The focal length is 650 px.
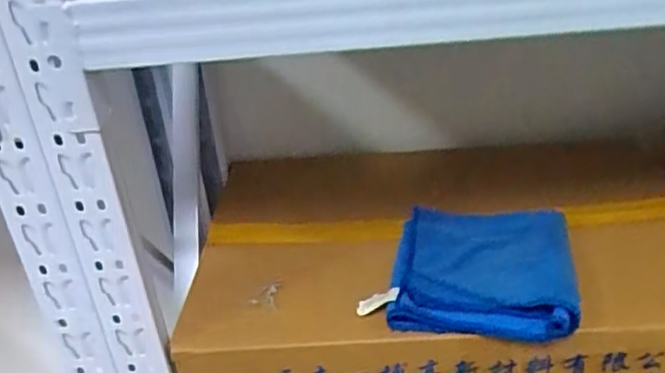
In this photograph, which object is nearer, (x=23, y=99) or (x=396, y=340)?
(x=23, y=99)

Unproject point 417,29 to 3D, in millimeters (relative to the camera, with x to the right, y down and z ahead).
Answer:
(59, -109, 452)

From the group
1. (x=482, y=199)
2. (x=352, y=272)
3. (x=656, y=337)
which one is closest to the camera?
(x=656, y=337)

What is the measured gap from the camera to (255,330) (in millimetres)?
626

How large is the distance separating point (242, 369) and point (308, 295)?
0.107m

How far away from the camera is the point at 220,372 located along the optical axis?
2.034ft

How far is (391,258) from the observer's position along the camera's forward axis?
699 mm

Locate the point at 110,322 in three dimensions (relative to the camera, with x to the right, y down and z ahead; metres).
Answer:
(-0.204, 0.125, 0.597)

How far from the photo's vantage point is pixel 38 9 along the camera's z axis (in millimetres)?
470

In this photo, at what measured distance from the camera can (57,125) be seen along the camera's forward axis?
0.503 m

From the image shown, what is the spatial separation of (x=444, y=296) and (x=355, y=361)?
0.103 m

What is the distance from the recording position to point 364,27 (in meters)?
0.460

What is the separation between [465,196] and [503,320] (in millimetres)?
484

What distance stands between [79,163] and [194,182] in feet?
1.421

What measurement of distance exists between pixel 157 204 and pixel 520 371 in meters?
0.699

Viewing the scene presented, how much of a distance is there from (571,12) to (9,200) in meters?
0.463

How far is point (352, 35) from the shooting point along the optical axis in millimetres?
461

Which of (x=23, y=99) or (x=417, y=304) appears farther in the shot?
(x=417, y=304)

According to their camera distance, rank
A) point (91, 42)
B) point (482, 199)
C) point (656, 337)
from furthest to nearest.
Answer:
point (482, 199)
point (656, 337)
point (91, 42)

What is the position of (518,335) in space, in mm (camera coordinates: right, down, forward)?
(166, 133, 580)

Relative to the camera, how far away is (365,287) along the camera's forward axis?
25.93 inches

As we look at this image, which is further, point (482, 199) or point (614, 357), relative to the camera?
point (482, 199)

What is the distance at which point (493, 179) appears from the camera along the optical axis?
1.043 m
